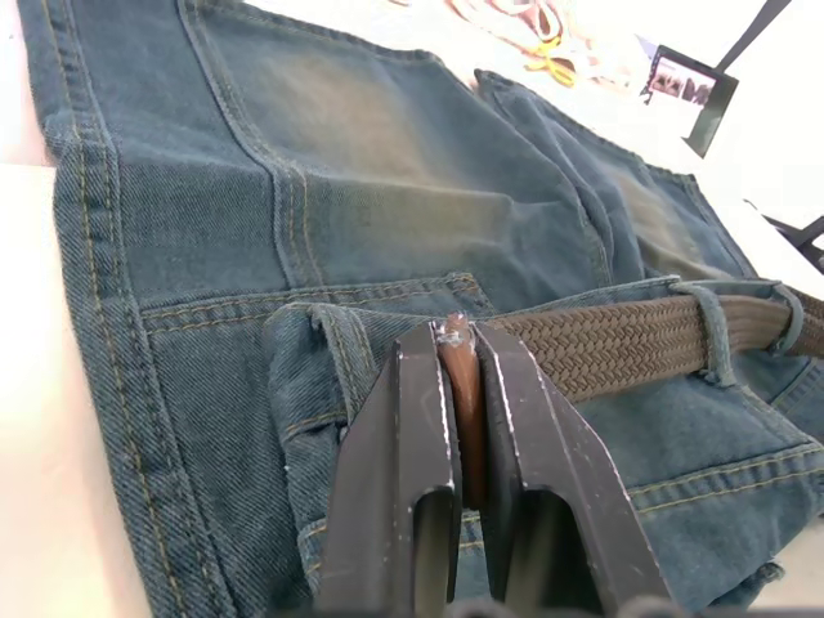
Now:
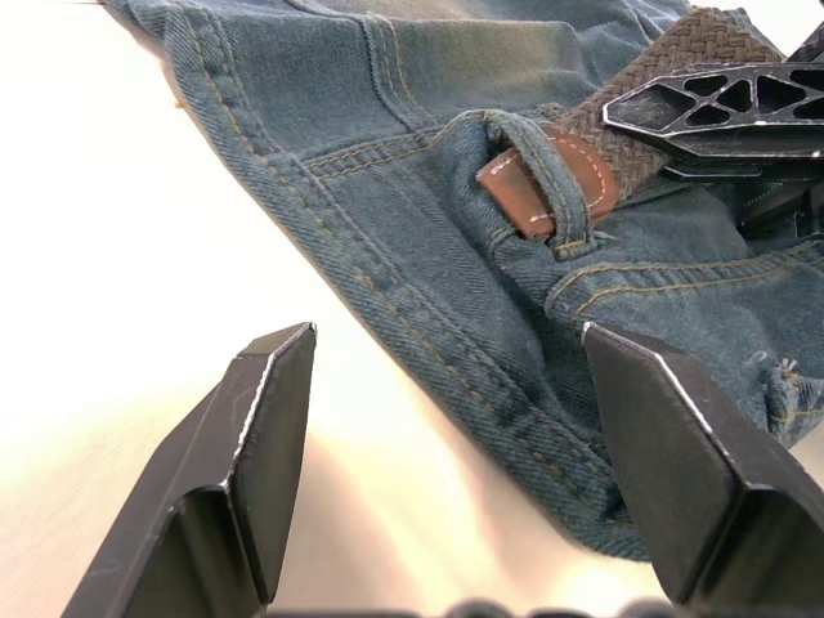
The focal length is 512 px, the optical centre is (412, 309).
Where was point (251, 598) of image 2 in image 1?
on the gripper
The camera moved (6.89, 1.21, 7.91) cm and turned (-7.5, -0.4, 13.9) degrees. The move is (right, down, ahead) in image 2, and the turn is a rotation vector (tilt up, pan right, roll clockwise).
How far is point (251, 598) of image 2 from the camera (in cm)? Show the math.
In image 1: it moves with the camera, so can't triangulate
Depth by eye ≈ 6.9 cm
